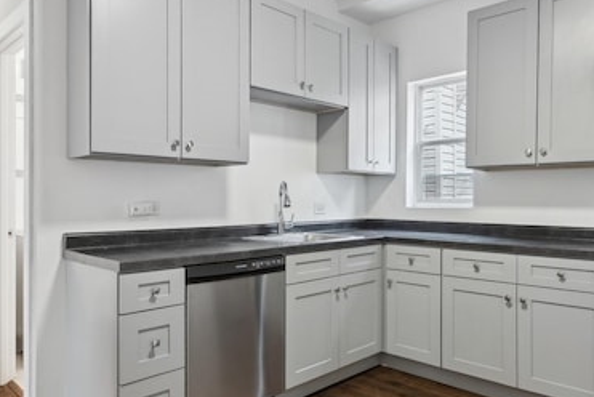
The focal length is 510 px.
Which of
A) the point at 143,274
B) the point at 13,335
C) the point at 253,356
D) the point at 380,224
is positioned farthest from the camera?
the point at 380,224

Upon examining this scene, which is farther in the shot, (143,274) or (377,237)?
(377,237)

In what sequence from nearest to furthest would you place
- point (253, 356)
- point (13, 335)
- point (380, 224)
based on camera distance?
point (253, 356) < point (13, 335) < point (380, 224)

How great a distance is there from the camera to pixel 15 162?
10.7 feet

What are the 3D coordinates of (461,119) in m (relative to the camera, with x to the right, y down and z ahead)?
(1.28, -0.61, 3.90)

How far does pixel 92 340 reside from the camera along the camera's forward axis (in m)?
2.34

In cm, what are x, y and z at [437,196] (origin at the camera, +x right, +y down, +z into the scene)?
(114, -2, 404)

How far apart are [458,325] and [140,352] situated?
1891 mm

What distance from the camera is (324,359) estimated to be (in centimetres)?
307

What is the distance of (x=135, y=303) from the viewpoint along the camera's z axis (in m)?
2.20

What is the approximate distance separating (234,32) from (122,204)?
3.84 feet

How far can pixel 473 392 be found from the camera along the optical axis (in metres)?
3.08

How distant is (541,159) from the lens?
3028mm

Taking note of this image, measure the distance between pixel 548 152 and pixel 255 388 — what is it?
2177 mm

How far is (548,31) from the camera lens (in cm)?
300

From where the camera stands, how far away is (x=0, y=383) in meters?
3.23

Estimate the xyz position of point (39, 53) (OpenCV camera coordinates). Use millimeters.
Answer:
(-1260, -707, 2559)

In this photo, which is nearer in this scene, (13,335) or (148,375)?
(148,375)

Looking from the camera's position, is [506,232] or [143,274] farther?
[506,232]

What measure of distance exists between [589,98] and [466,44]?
1.05 m

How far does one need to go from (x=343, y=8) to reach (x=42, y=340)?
321 cm

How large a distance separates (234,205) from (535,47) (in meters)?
2.14

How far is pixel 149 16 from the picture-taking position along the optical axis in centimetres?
262
